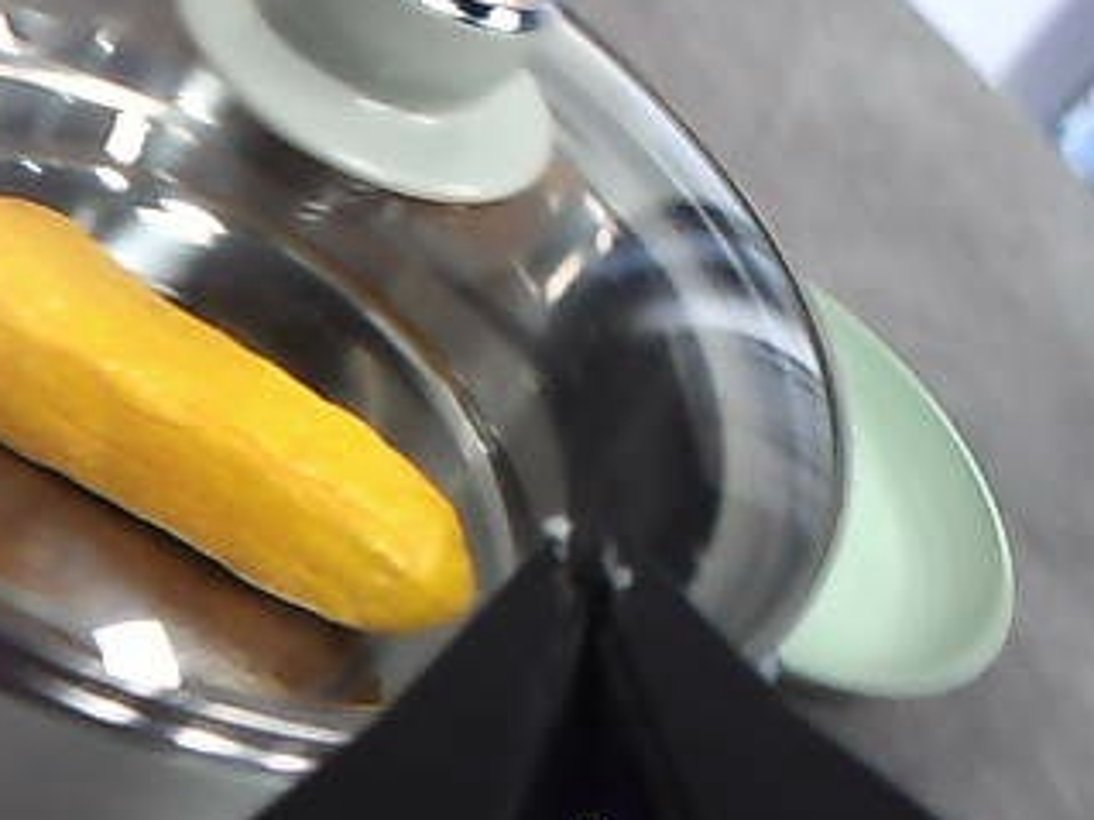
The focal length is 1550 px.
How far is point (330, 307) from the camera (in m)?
0.402
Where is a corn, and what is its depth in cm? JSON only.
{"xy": [166, 406], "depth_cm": 30.9}
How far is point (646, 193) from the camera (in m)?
0.378
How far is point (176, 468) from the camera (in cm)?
31.1
